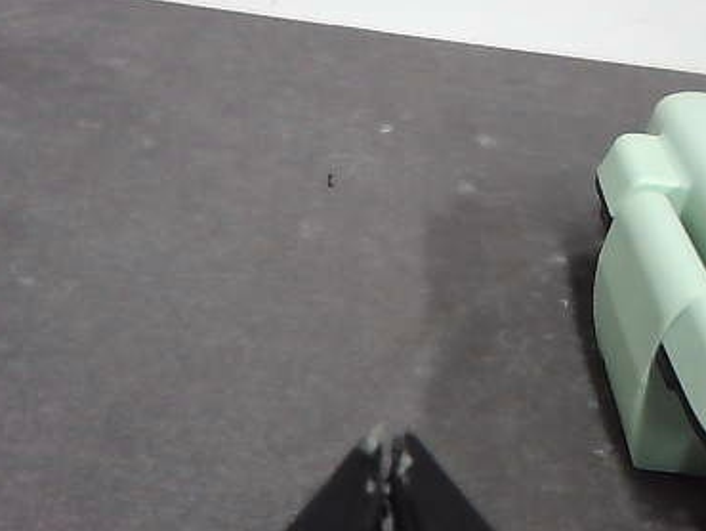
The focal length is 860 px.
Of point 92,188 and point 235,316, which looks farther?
point 92,188

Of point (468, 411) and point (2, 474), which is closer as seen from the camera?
point (2, 474)

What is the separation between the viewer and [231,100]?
0.55 m

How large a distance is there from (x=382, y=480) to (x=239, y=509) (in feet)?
0.59

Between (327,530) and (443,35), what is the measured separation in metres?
0.65

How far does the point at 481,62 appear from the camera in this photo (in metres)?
0.66

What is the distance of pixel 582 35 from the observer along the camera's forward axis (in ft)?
2.29

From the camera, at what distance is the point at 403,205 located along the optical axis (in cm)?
45.2

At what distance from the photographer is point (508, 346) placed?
357 mm

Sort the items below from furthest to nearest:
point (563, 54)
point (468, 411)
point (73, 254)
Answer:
point (563, 54) → point (73, 254) → point (468, 411)

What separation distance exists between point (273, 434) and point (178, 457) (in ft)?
0.11

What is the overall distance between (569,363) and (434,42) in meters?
0.41

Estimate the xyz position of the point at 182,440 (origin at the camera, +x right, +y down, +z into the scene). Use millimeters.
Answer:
(-57, 58, 293)

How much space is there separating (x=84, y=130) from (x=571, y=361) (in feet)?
0.96

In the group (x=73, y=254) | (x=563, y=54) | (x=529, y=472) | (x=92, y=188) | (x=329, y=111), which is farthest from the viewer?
(x=563, y=54)

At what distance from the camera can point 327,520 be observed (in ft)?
0.31

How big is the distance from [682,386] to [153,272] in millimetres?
223

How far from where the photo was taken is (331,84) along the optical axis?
587 millimetres

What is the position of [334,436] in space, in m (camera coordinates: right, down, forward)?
(-0.006, 0.060, 0.303)

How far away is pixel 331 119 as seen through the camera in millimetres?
539

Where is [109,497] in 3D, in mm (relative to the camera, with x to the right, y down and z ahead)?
(-74, 71, 271)

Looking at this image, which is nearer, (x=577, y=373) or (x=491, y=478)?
(x=491, y=478)

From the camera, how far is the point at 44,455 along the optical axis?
28.3 cm
